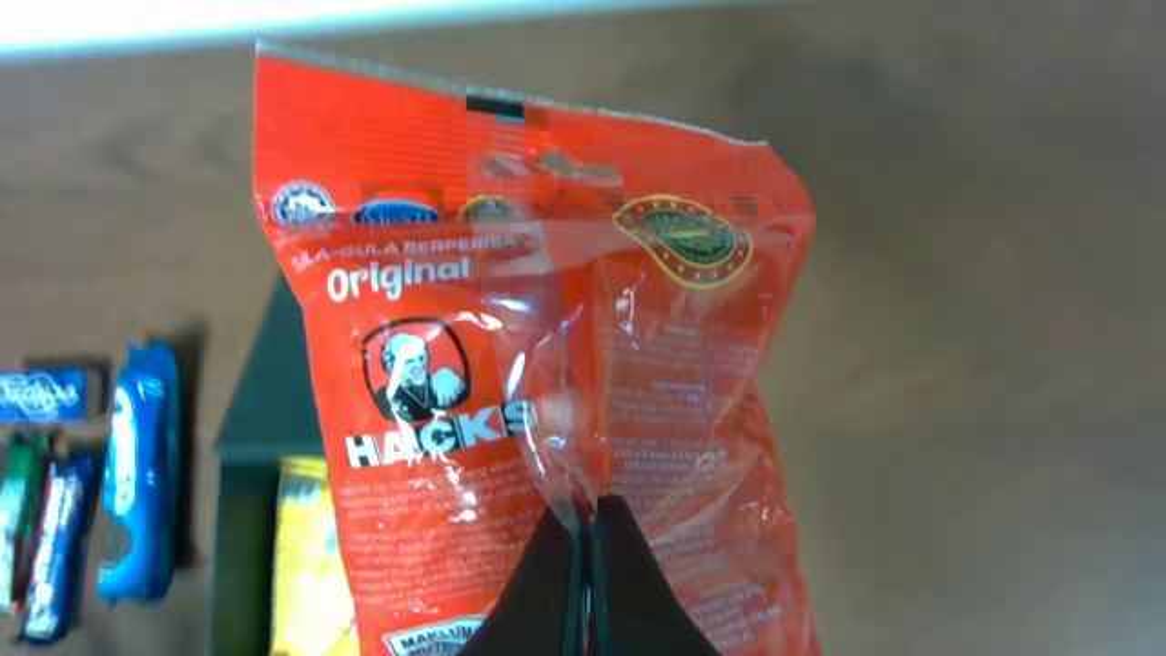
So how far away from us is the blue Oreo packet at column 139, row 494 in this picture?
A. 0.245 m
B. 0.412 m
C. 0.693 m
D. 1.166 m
B
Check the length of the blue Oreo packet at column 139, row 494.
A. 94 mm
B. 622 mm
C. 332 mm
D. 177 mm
D
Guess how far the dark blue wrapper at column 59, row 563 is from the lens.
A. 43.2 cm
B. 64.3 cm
A
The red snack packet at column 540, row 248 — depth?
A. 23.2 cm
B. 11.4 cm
B
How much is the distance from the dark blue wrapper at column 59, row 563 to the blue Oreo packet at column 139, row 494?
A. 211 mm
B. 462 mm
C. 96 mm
C
